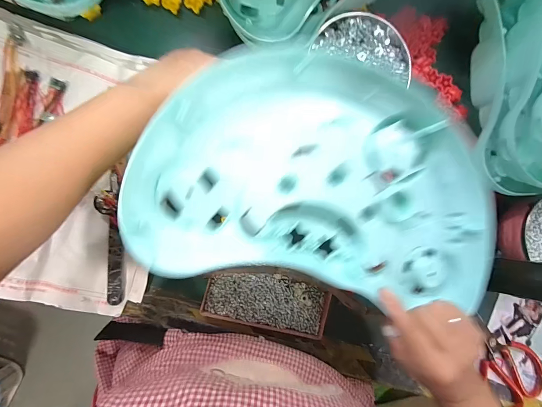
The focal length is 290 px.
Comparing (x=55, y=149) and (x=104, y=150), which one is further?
(x=104, y=150)

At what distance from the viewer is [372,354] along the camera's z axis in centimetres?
39.3

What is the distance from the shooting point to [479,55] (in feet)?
1.228

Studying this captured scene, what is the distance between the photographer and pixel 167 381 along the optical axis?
0.690 feet

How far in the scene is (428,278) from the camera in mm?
293

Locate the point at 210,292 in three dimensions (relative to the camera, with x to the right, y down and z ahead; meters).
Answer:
(-0.075, 0.113, 0.368)

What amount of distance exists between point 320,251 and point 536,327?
1.365ft

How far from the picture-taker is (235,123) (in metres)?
0.263

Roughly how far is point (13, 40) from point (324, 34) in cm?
35.0

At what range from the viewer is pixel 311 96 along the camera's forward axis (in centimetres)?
27.6

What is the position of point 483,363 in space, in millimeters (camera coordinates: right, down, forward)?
(319, 240, 411)

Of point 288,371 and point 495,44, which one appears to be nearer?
point 288,371

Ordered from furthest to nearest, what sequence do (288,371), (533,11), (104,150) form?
(533,11)
(288,371)
(104,150)

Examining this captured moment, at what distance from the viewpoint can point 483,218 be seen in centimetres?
27.6

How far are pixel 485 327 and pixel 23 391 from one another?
1295 millimetres

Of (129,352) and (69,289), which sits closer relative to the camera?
(69,289)

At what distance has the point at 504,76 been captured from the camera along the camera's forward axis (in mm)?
344

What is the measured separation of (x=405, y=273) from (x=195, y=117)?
257 millimetres

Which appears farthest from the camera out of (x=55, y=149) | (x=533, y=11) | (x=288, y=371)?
(x=533, y=11)

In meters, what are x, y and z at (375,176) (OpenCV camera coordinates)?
(0.107, -0.027, 0.290)

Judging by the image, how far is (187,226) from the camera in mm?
255

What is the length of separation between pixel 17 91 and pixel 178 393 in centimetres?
37.1

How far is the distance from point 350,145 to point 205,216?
6.25 inches
